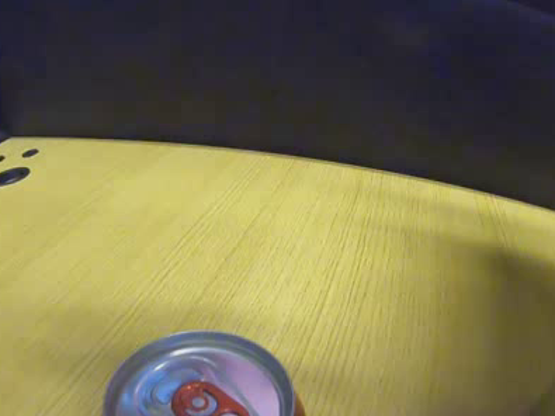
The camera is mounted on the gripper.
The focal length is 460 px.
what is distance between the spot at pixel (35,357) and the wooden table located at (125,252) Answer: Approx. 12.8 cm
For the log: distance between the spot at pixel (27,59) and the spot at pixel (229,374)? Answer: Approx. 54.0 cm
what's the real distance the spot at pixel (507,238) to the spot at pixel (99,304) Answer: Approx. 35.7 cm
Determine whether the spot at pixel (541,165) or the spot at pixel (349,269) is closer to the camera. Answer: The spot at pixel (349,269)
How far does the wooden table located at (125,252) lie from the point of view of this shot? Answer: Approx. 34.2 cm
